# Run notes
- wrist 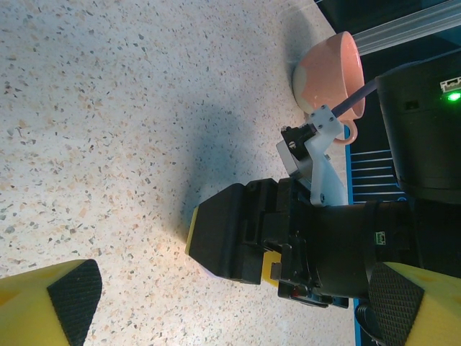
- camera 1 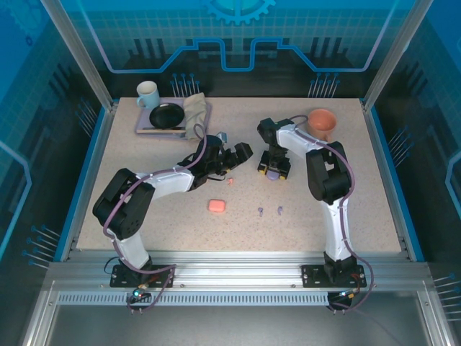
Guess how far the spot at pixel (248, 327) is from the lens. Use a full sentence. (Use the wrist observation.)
The distance from the camera to the spot at pixel (248, 327) is 11.0 inches.
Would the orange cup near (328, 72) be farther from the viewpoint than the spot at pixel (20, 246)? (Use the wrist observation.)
yes
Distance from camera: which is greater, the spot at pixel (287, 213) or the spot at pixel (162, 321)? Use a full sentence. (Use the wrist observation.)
Of the pair the spot at pixel (287, 213) and the spot at pixel (162, 321), the one farther out is the spot at pixel (162, 321).
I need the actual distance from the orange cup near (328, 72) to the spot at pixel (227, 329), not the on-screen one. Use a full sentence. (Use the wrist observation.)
The orange cup near (328, 72) and the spot at pixel (227, 329) are 12.3 inches apart.
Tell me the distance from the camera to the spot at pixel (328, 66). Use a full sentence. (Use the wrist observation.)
The spot at pixel (328, 66) has a depth from the camera of 13.8 inches.
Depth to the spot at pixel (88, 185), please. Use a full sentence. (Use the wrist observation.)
The estimated depth of the spot at pixel (88, 185) from the camera is 6.6 inches.
